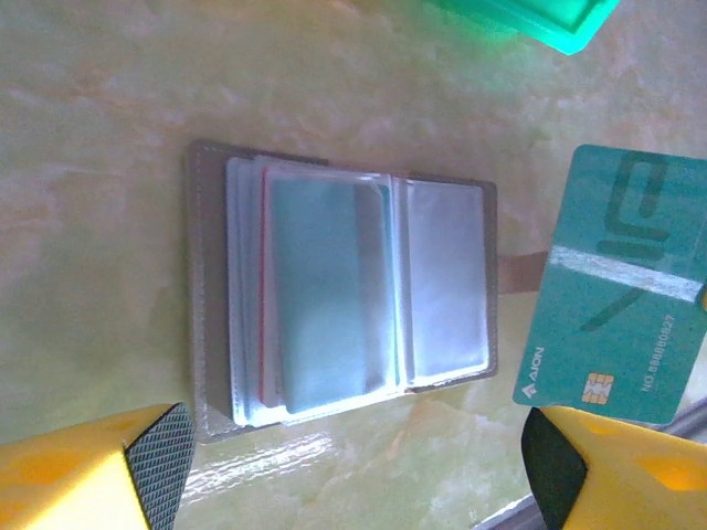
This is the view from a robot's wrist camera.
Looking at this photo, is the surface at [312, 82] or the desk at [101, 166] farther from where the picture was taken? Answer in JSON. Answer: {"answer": "surface at [312, 82]"}
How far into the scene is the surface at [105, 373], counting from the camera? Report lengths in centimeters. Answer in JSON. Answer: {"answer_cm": 13.5}
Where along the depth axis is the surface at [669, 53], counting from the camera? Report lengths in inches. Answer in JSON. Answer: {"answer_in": 15.9}
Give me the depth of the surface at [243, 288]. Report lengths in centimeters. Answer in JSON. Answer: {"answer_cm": 15.3}
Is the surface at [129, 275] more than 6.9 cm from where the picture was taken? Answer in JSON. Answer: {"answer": true}
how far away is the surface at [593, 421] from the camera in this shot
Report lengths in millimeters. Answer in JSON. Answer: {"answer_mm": 81}
